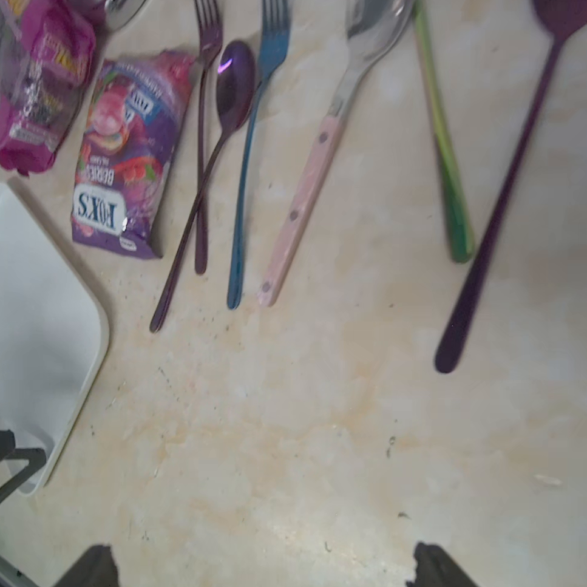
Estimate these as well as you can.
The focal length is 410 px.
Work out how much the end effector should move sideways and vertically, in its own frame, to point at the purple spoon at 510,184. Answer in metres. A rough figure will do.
Right by 0.11 metres; up by 0.05 metres
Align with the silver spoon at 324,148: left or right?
Right
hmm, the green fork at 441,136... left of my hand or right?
Right
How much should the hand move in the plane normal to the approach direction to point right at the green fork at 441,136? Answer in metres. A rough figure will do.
Right by 0.09 metres; up by 0.07 metres
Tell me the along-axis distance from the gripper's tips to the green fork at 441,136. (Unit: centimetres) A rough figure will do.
About 17 centimetres
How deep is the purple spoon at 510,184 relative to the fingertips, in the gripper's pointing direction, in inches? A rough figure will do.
About 5 inches
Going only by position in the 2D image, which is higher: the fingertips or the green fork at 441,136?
The green fork at 441,136
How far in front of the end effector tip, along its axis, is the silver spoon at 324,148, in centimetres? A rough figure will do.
About 20 centimetres
